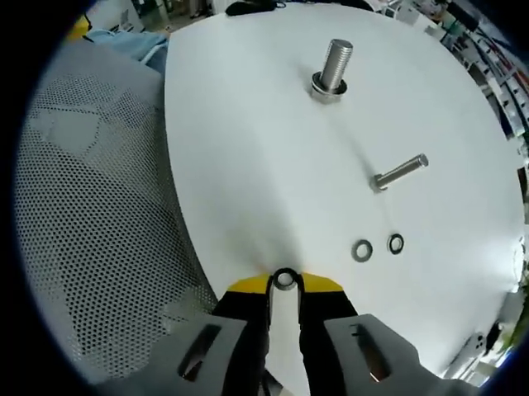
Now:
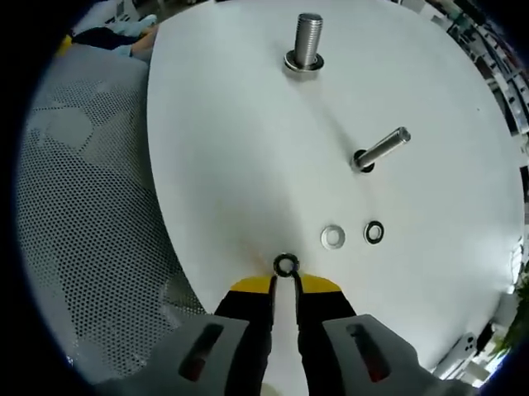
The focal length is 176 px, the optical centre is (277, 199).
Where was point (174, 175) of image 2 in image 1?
[203, 193]
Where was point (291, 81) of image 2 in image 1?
[316, 103]
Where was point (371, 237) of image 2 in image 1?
[393, 248]
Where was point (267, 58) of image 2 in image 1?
[290, 79]
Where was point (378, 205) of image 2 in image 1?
[397, 219]
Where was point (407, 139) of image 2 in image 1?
[426, 164]
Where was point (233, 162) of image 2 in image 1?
[267, 182]
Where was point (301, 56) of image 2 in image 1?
[327, 80]
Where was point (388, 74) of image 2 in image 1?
[398, 96]
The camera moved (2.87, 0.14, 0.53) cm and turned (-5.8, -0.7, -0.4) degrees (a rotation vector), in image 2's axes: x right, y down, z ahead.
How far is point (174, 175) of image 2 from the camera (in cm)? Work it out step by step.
Same point in image 1: (203, 193)
Lens distortion: too large to triangulate
Depth by eye ≈ 13.3 cm
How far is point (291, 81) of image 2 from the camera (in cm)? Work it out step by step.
Same point in image 1: (316, 103)
Lens distortion: too large to triangulate
Depth by eye ≈ 14.0 cm
